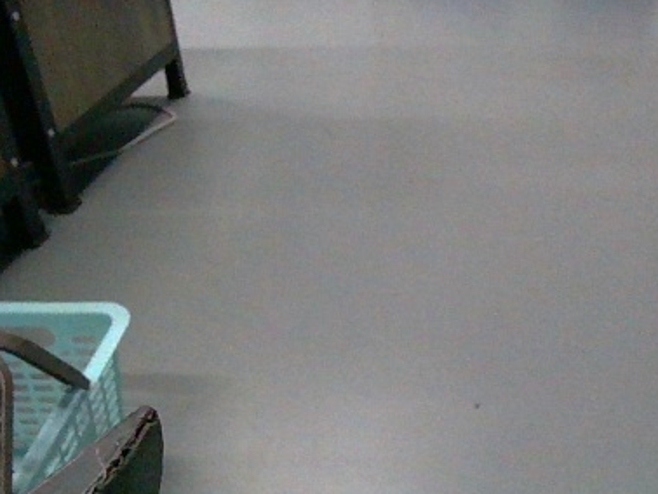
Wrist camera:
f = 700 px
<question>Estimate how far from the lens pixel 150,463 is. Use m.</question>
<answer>0.095 meters</answer>
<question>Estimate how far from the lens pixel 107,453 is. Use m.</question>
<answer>0.086 meters</answer>
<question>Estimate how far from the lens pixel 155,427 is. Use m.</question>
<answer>0.098 meters</answer>
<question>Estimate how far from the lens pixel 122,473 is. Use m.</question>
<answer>0.085 meters</answer>
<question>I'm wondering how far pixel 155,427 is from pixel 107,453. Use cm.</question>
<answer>1.3 centimeters</answer>
